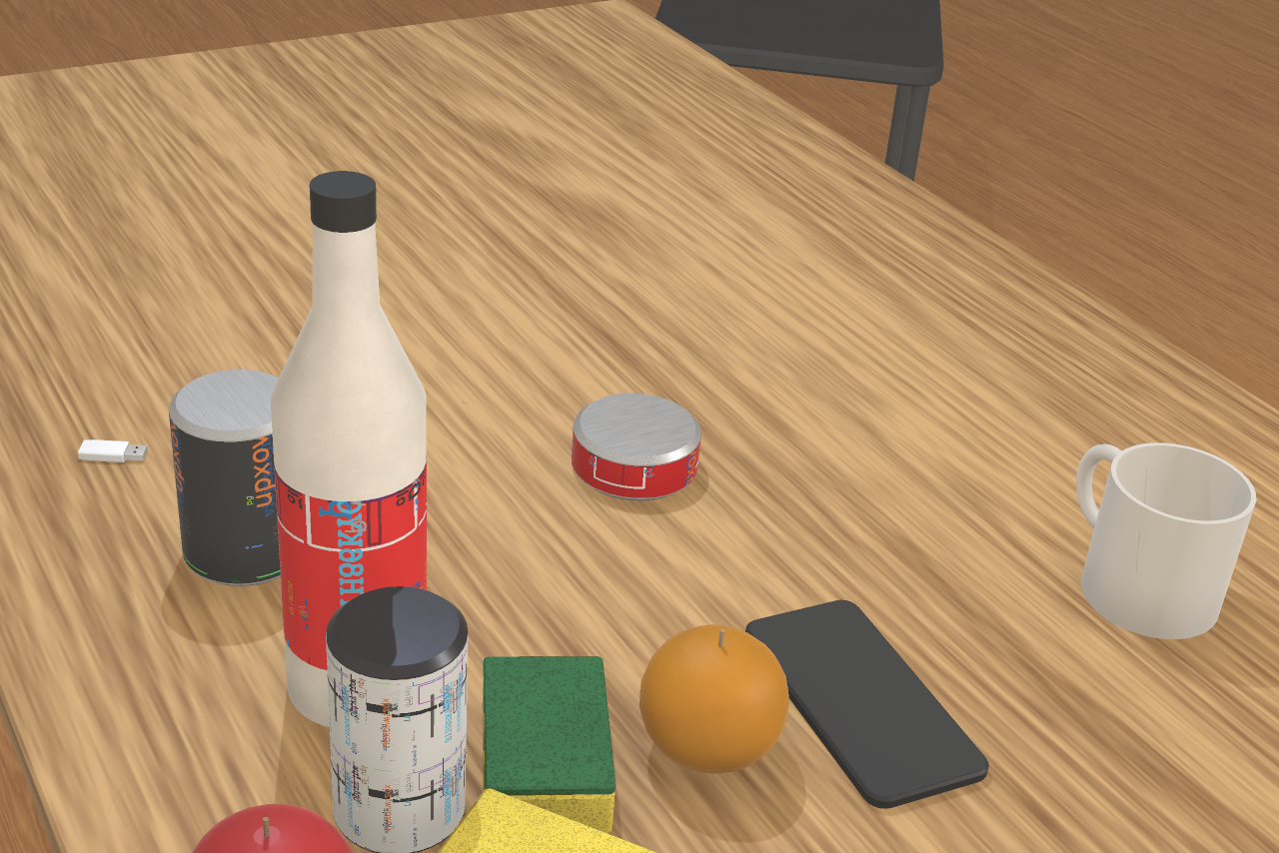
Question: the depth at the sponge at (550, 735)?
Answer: It's roughly 85.6 centimeters from the lens.

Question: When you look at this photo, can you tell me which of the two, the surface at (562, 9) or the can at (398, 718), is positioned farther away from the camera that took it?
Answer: I think the surface at (562, 9).

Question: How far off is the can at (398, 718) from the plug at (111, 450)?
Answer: They're about 40.9 centimeters apart.

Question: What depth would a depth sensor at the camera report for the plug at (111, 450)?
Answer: About 109.0 centimeters from the camera.

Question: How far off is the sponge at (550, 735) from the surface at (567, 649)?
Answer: Approximately 11.4 centimeters.

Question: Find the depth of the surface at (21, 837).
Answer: That's 170.7 centimeters.

